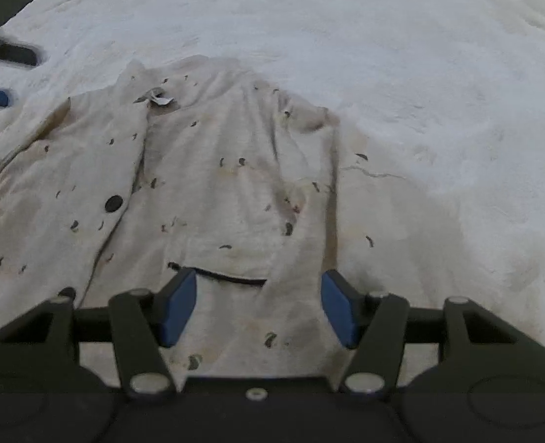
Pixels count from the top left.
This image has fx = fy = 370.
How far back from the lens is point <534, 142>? 241 millimetres
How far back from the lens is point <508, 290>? 169 millimetres
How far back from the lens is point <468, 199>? 218 millimetres
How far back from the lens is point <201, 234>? 217 millimetres
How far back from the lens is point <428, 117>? 278 millimetres
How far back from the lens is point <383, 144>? 265 millimetres
